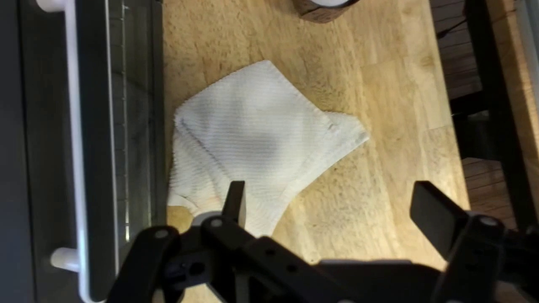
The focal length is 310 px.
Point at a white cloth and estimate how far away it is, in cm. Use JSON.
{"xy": [257, 137], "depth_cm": 37.7}
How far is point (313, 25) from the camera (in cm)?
38.7
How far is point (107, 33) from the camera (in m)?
0.187
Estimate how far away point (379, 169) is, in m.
0.404
